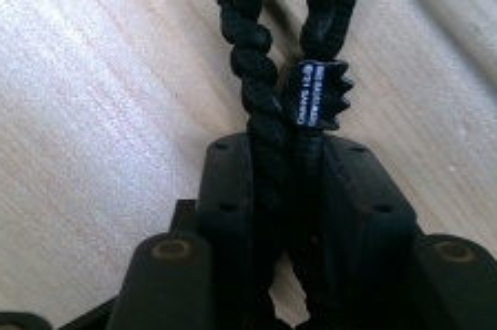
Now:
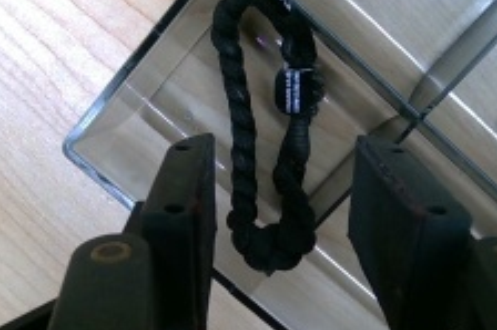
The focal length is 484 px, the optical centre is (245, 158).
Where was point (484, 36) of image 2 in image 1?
out of view
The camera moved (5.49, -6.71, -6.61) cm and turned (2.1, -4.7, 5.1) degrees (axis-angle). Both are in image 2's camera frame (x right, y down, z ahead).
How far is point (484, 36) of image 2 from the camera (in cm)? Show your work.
Same point in image 1: out of view, so can't triangulate
Depth by eye: about 14.1 cm
